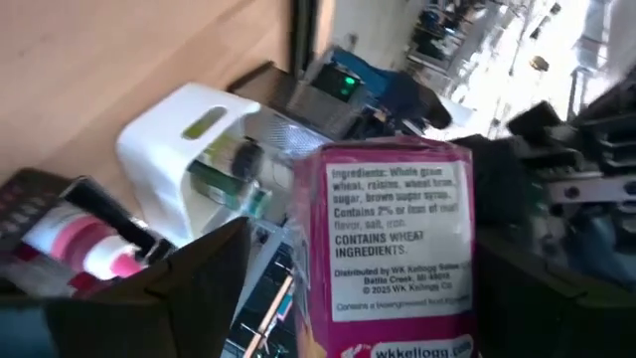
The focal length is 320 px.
Q1. how far to the pink packet at 383,220 from the fingertips
In centimetres, please.
A1. Measured at the fingertips, my distance to the pink packet at 383,220 is 3.4 cm.

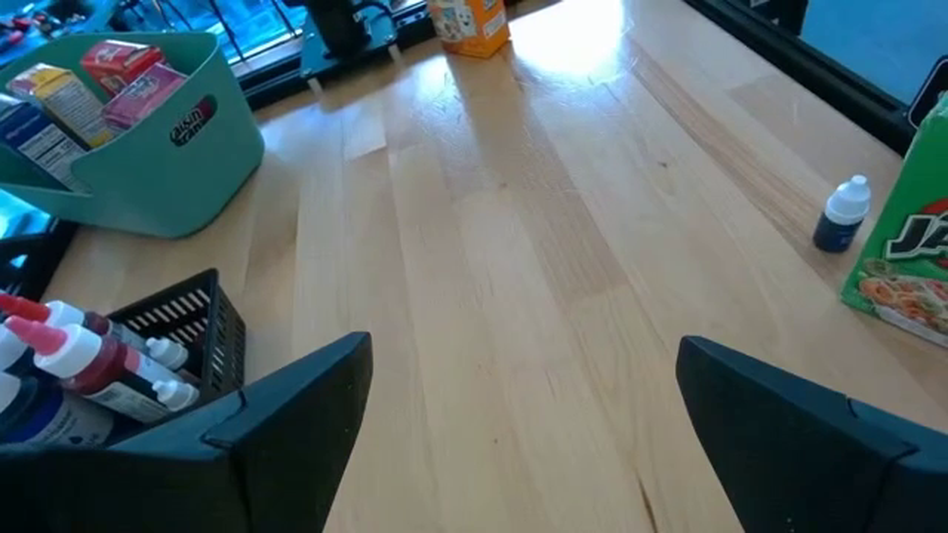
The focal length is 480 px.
Q2. how far to the lid at 848,205 from the fingertips
In centimetres, please.
A2. Measured at the fingertips, my distance to the lid at 848,205 is 23.5 cm.

